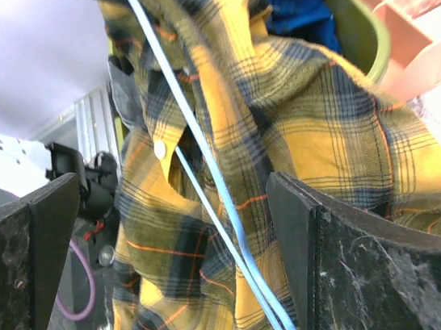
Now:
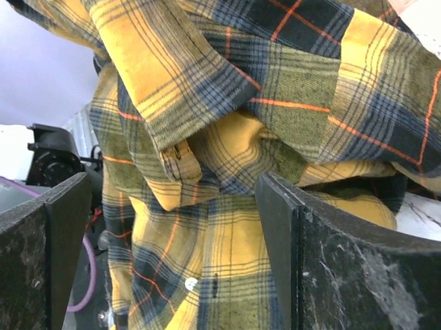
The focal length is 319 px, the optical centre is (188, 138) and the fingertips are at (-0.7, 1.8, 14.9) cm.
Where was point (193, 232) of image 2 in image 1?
[198, 312]
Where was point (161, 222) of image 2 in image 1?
[172, 303]
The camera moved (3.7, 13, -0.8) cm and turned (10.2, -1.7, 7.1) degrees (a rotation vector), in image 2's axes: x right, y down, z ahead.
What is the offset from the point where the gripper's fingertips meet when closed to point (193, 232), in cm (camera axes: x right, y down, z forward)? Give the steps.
In image 1: (198, 312)
Lens distortion: small
Without the rotation = (198, 312) rotated by (-10.2, 1.7, -7.1) degrees = (237, 391)
Disparity in y = 391 - 232 = 159 px
Pixels from centre = 391 - 138 = 253 px
Depth = (focal length * move down - pixels from centre * move ahead) / disparity = (319 * 13 - 253 * (-0.8)) / 159 = (4147 - (-202.4)) / 159 = 4349.4 / 159 = 27.4 cm
Right of the camera = (x - centre x) * depth / focal length = (193 - 188) * 27.4 / 319 = 0.4 cm
Down from the camera = (y - centre y) * depth / focal length = (232 - 138) * 27.4 / 319 = 8.1 cm
Offset = (right, down, depth) - fingertips = (0.4, 8.1, 27.4) - (-0.7, 1.8, 14.9) = (1.1, 6.3, 12.5) cm
Between the fingers? no
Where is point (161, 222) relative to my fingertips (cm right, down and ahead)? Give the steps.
In image 1: (172, 303)
Lens distortion: small
Without the rotation = (172, 303) rotated by (-10.2, 1.7, -7.1) degrees = (207, 383)
Disparity in y = 383 - 222 = 161 px
Pixels from centre = 383 - 138 = 245 px
Depth = (focal length * move down - pixels from centre * move ahead) / disparity = (319 * 13 - 245 * (-0.8)) / 161 = (4147 - (-196)) / 161 = 4343 / 161 = 27.0 cm
Right of the camera = (x - centre x) * depth / focal length = (161 - 188) * 27.0 / 319 = -2.3 cm
Down from the camera = (y - centre y) * depth / focal length = (222 - 138) * 27.0 / 319 = 7.1 cm
Offset = (right, down, depth) - fingertips = (-2.3, 7.1, 27.0) - (-0.7, 1.8, 14.9) = (-1.6, 5.3, 12.1) cm
Between the fingers? no
